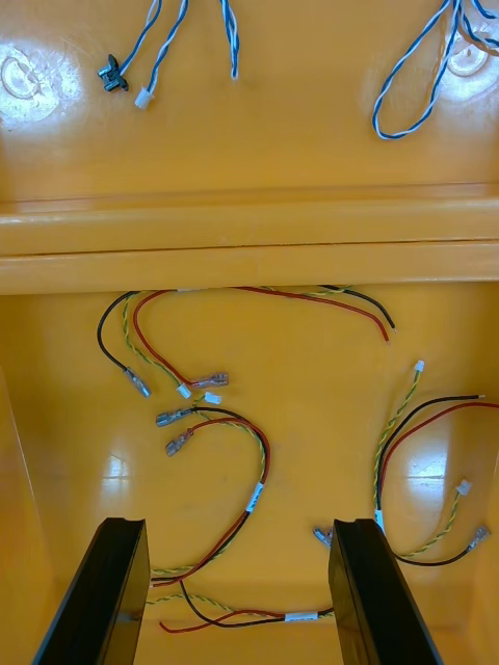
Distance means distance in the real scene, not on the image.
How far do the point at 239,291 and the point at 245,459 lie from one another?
107mm

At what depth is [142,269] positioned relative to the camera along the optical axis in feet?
0.512

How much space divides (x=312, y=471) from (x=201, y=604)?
140 millimetres

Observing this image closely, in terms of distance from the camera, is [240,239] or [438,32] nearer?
[240,239]

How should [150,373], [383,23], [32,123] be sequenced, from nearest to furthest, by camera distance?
[383,23] → [32,123] → [150,373]

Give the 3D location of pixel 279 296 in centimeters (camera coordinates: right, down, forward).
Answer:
(2.1, -1.9, 22.2)

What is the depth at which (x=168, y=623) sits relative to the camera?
30.4 centimetres

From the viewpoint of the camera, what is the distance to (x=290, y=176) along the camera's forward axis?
202 millimetres

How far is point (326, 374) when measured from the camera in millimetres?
236

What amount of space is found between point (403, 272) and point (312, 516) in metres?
0.185

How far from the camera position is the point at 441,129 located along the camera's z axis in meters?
0.192

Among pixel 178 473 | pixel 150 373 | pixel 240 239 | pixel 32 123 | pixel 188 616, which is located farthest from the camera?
pixel 188 616

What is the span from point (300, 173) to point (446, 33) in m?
0.084

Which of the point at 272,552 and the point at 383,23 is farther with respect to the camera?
the point at 272,552

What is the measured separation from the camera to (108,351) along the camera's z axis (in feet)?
0.776

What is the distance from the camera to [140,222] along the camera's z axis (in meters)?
0.151

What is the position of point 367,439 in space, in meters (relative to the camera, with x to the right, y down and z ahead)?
(0.077, 0.065, 0.248)

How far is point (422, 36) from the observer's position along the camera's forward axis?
18.0 centimetres

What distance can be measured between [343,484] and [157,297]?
16.4 centimetres

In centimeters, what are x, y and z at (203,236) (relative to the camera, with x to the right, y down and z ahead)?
(-1.4, -3.5, 15.1)

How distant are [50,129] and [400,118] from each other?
0.555ft

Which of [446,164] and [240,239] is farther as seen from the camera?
[446,164]

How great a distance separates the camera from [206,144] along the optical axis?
199mm
